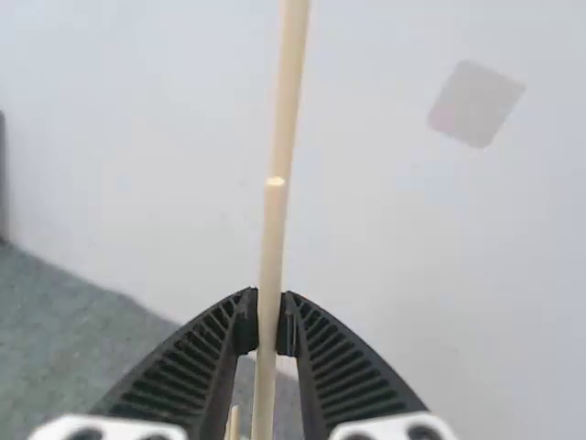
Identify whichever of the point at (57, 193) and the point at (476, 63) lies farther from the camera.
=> point at (57, 193)
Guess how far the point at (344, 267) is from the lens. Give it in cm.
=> 44.6
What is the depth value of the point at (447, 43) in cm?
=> 33.9
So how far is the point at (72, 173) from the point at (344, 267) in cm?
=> 34.4
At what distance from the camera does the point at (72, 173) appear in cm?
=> 50.0
